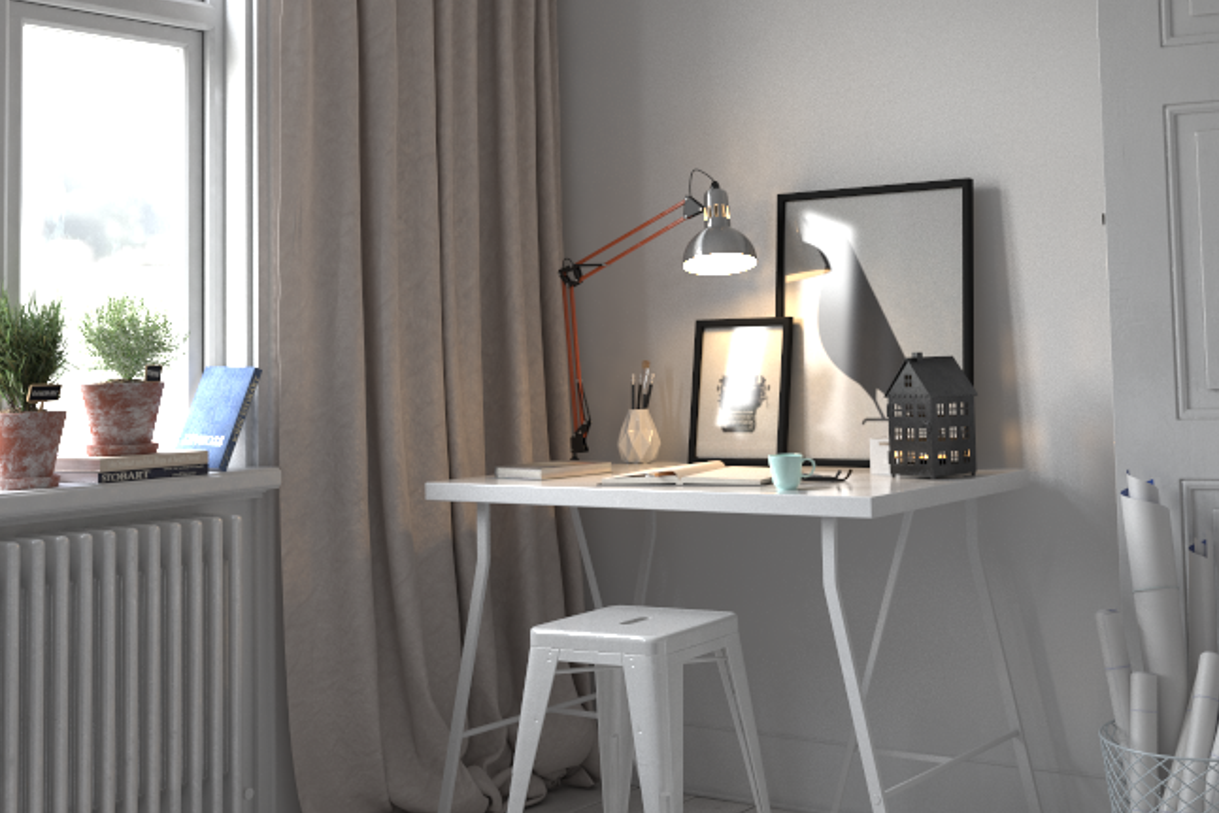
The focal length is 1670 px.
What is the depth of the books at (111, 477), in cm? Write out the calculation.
Edge pixels: (57, 472), (209, 471)
Physical span ≈ 29.6 cm
Span in pixels = √((209 − 57)² + (472 − 471)²) = 152 px
Depth = focal length × physical span / span in pixels = 1670 × 29.6 / 152 = 325.2 cm
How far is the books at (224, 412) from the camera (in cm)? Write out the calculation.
Edge pixels: (248, 366), (209, 469)
Physical span ≈ 22.6 cm
Span in pixels = √((248 − 209)² + (469 − 366)²) = 110 px
Depth = focal length × physical span / span in pixels = 1670 × 22.6 / 110 = 343.1 cm
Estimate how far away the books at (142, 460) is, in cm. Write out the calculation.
Edge pixels: (56, 461), (208, 459)
Physical span ≈ 29.6 cm
Span in pixels = √((208 − 56)² + (461 − 459)²) = 152 px
Depth = focal length × physical span / span in pixels = 1670 × 29.6 / 152 = 325.2 cm
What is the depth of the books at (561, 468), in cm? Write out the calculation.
Edge pixels: (494, 473), (613, 466)
Physical span ≈ 25.7 cm
Span in pixels = √((613 − 494)² + (473 − 466)²) = 119 px
Depth = focal length × physical span / span in pixels = 1670 × 25.7 / 119 = 360.7 cm
